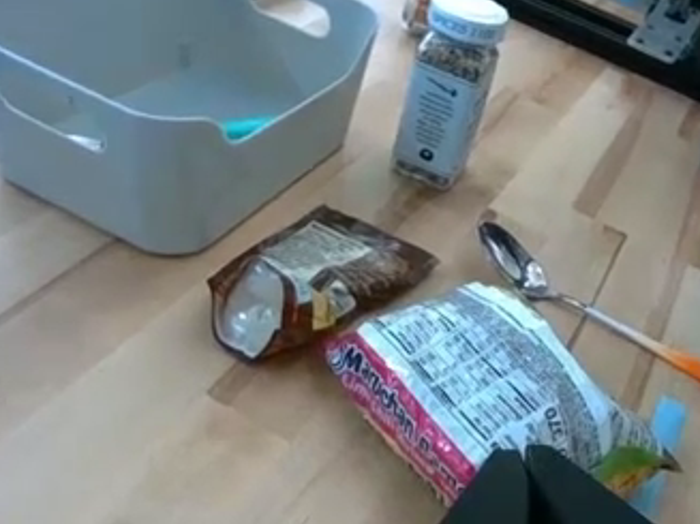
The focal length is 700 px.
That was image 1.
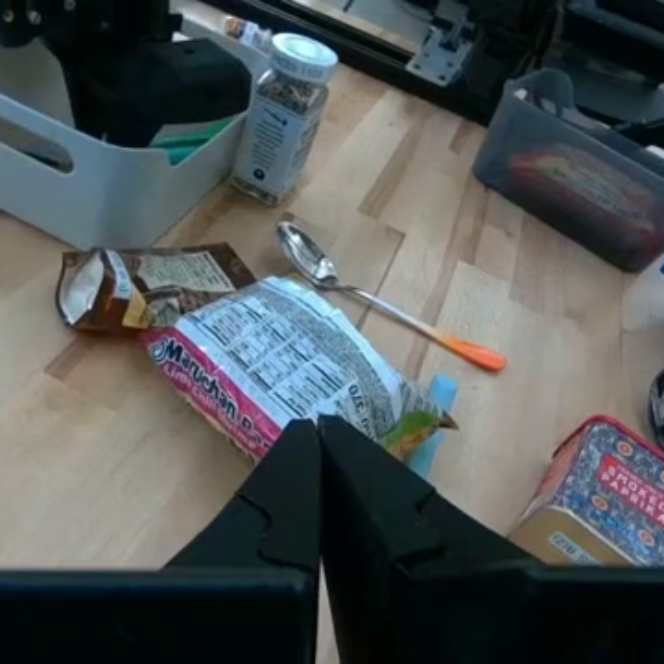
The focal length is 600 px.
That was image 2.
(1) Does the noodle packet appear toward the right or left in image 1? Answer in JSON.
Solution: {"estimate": "right"}
